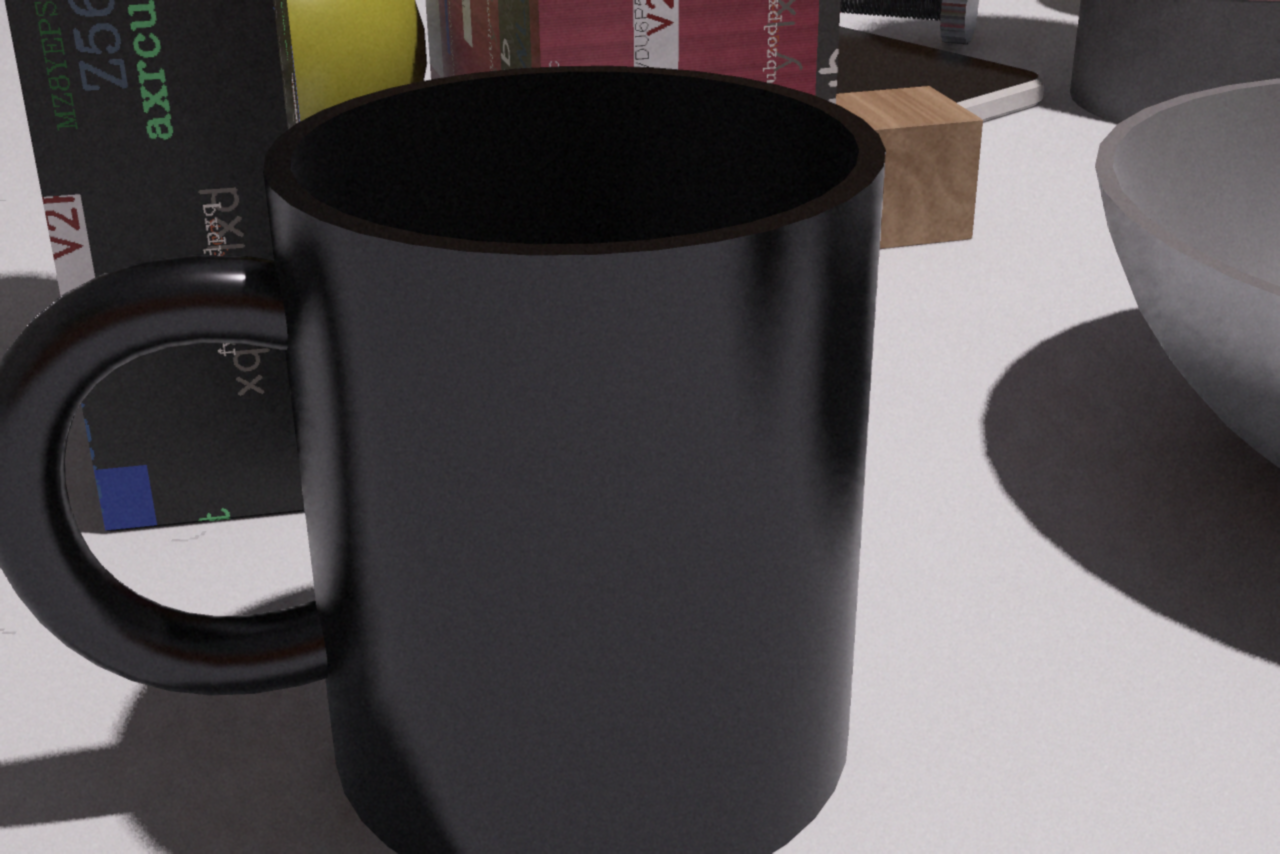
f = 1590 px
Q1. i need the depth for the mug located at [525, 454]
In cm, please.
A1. Roughly 16.2 centimetres.

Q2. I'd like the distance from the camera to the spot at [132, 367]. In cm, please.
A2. Roughly 25.5 centimetres.

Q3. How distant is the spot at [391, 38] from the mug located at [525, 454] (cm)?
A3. Roughly 26.1 centimetres.

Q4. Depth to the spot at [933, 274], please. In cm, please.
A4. Roughly 36.7 centimetres.

